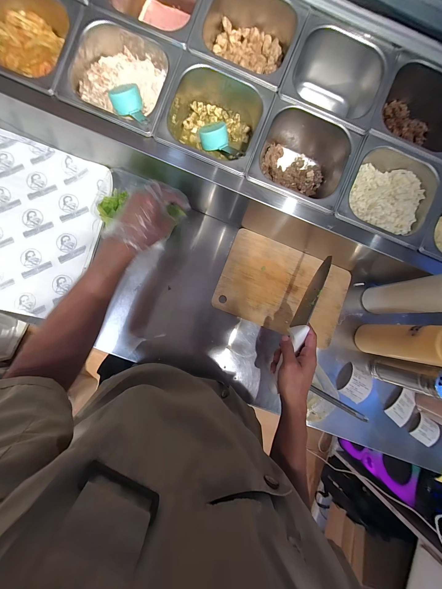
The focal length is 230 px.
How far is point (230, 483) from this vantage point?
22.6 cm

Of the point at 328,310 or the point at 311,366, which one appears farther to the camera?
the point at 328,310

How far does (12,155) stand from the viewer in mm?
518

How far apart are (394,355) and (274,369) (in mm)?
250

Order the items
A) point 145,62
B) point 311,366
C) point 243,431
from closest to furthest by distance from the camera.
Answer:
1. point 243,431
2. point 311,366
3. point 145,62

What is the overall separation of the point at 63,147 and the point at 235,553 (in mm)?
729

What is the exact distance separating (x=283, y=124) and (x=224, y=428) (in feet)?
1.745

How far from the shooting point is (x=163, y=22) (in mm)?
461

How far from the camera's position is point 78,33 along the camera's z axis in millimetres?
392

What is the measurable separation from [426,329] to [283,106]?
457mm

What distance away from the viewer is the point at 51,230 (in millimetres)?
508

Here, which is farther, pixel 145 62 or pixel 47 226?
pixel 47 226

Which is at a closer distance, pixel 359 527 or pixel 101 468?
pixel 101 468

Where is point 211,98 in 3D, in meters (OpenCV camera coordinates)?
(-0.020, -0.398, 0.469)

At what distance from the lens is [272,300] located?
540 mm

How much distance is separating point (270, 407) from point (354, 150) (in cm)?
54.0

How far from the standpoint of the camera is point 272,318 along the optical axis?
0.537 meters

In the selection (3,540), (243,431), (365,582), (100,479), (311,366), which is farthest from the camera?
(365,582)

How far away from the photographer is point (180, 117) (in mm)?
452

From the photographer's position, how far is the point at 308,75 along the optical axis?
0.476 meters

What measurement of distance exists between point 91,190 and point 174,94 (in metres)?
0.272

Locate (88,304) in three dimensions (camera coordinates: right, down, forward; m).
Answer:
(-0.183, 0.014, 0.320)

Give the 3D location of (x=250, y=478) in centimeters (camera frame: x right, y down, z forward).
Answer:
(3.0, 18.7, 23.5)
